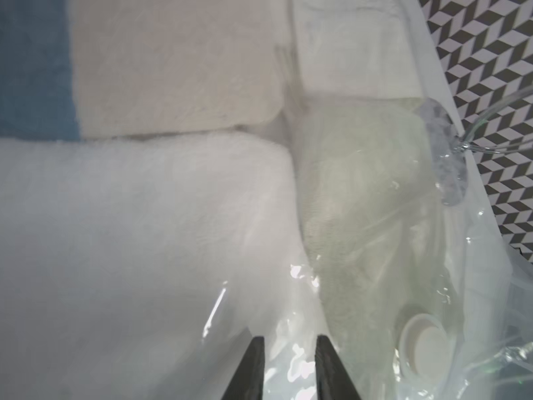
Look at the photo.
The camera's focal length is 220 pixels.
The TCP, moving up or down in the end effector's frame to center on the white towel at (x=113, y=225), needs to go 1.6 in up.
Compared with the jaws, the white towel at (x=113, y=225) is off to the left.
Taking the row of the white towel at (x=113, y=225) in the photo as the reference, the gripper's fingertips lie below it.
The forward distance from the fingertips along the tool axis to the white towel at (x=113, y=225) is 0.6 in.
